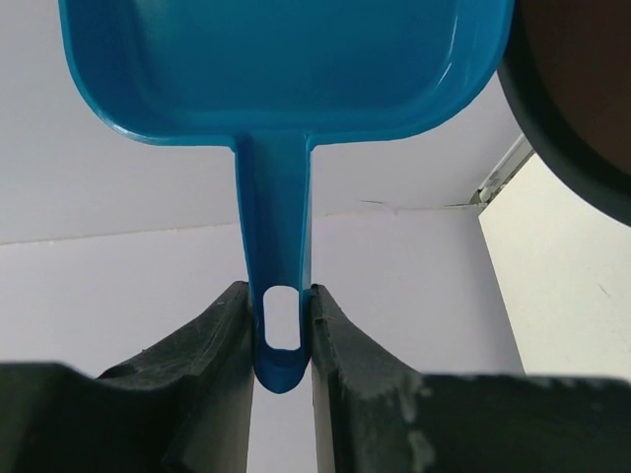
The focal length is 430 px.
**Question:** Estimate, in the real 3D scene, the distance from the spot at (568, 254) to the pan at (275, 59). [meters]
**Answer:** 0.498 meters.

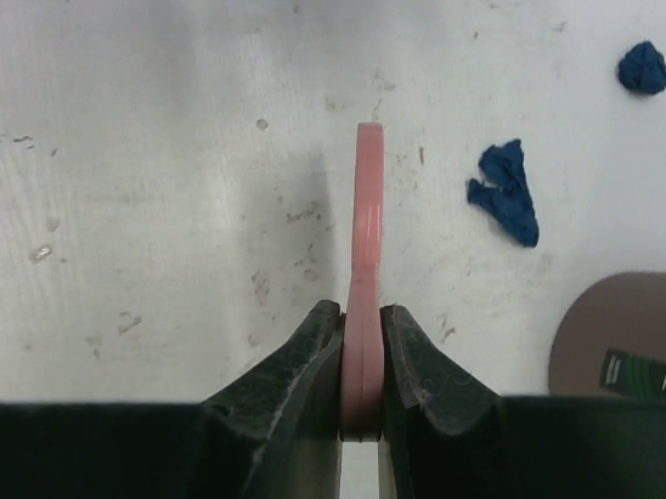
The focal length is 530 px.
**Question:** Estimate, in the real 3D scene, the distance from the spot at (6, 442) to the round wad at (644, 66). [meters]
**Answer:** 0.476 meters.

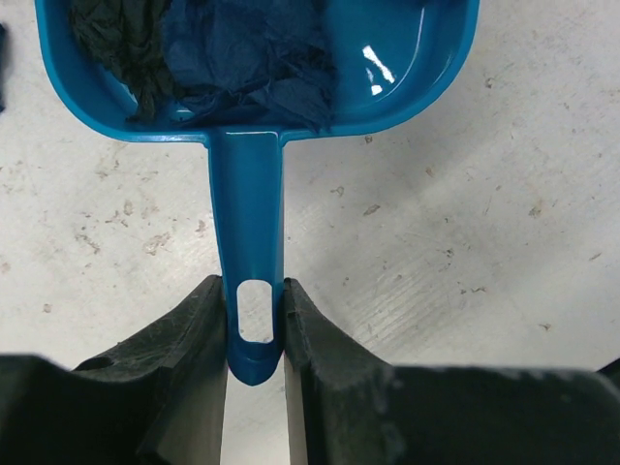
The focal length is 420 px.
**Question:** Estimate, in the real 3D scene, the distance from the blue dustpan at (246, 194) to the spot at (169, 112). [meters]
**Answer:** 0.034 meters.

